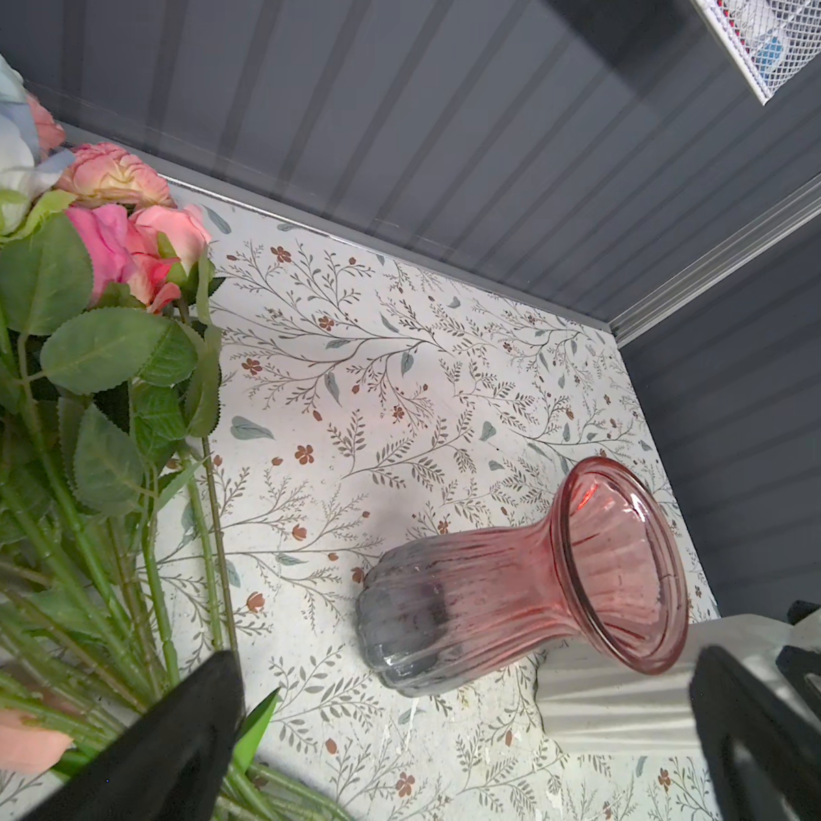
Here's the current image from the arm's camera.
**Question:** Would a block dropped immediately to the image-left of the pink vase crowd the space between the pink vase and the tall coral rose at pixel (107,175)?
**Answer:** yes

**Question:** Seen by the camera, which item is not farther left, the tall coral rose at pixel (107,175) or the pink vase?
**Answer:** the pink vase

